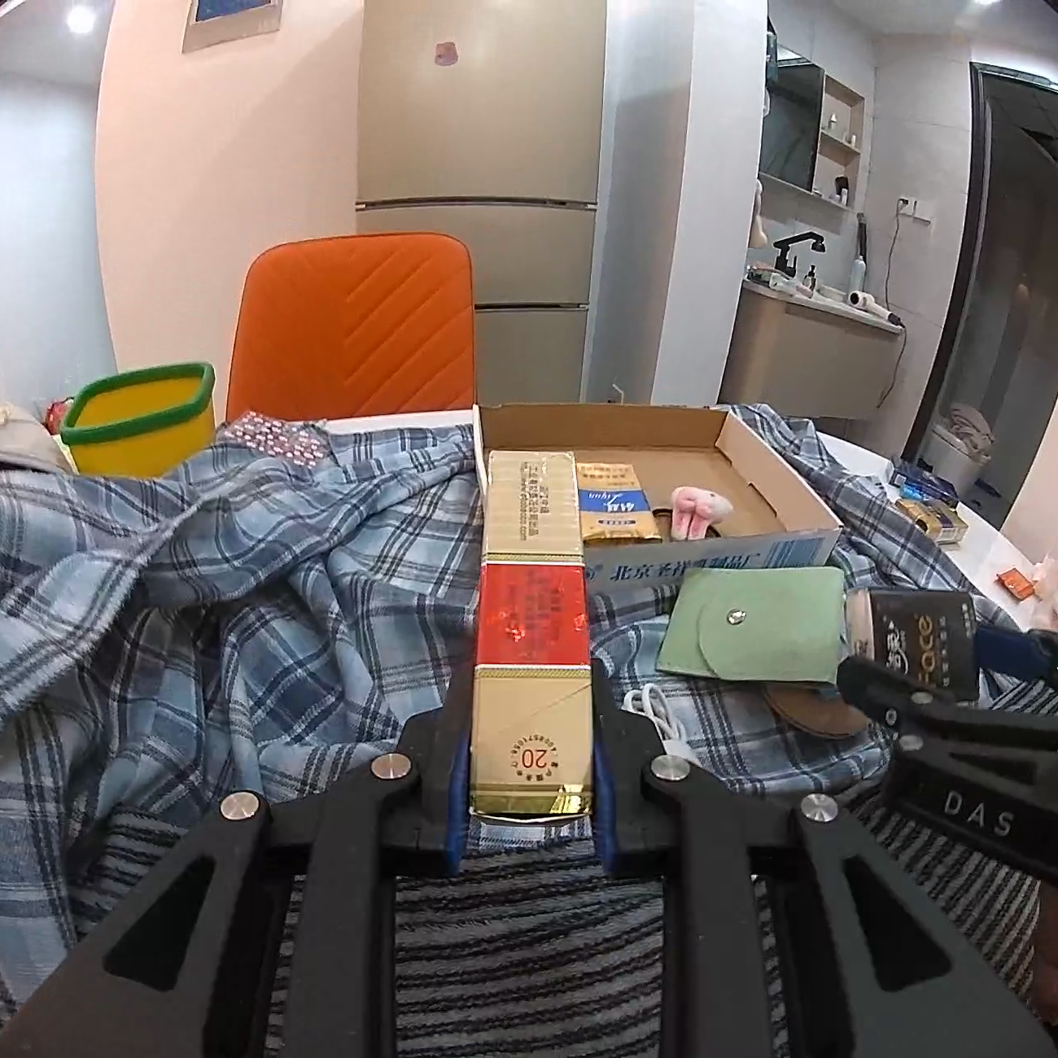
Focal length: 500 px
Q1. If the cardboard box near 531,725 is the reference, is the tall fridge near 454,174 farther from the camera or closer?
A1. farther

Q2. Is the green pouch supposed to come closer to the camera or go farther from the camera to get to the tall fridge near 454,174?
A2. farther

Q3. Would the gripper, opening to 10 mm, be too small for the cardboard box near 531,725?
A3. yes

Q4. Someone wants to drag the cardboard box near 531,725 to the green pouch. Do they drag it right or left in the picture?
A4. right

Q5. Is the cardboard box near 531,725 farther from the camera or closer to it than the yellow bin near 133,424?
A5. closer

Q6. Would a person carrying the yellow bin near 133,424 over to the green pouch have to move it toward the right or the left side of the photo?
A6. right

Q7. The yellow bin near 133,424 stays where it is. Does the tall fridge near 454,174 need to be moved left or right to reach it?
A7. left

